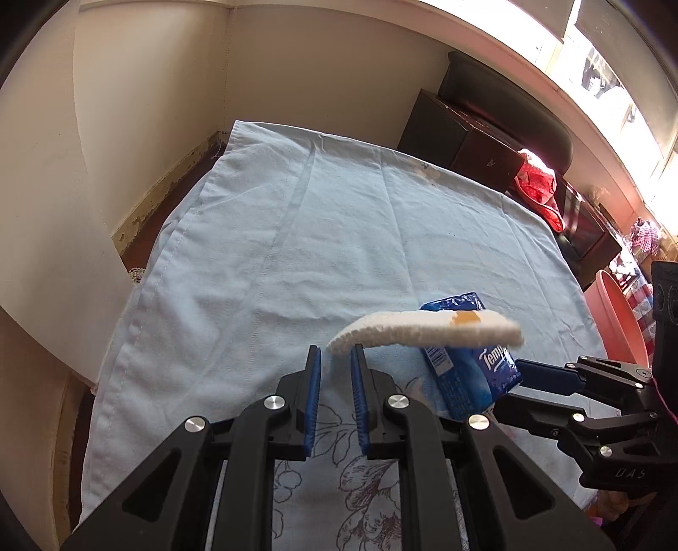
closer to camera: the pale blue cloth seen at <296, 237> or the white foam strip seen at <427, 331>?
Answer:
Should be the white foam strip.
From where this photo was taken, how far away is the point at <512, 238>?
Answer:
Its depth is about 0.296 m.
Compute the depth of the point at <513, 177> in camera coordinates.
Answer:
About 0.531 m from the camera.
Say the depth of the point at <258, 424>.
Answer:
Close to 0.068 m.
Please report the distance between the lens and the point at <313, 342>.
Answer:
0.144 m from the camera.
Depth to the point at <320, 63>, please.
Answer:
0.852 m or so.
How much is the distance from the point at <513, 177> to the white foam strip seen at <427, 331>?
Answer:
I get 0.672 m.
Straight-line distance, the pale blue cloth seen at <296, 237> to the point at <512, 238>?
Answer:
approx 0.291 m
